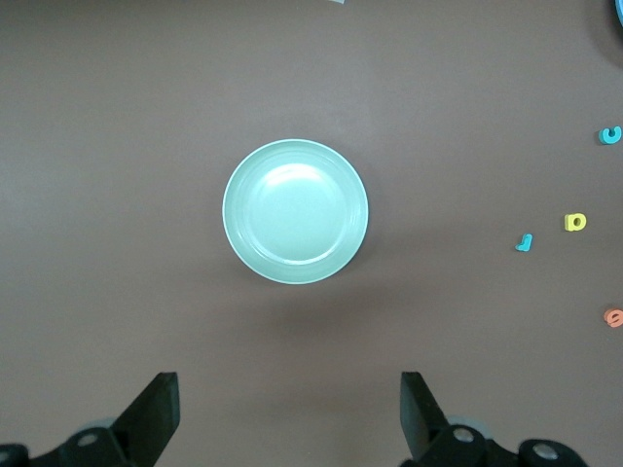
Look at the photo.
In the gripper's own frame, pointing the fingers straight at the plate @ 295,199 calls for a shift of 17 millimetres to the left and 83 millimetres up.
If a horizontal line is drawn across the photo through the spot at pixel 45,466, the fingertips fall above it.
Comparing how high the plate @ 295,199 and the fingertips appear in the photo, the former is higher.
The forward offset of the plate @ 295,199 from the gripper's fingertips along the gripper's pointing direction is 368 millimetres.
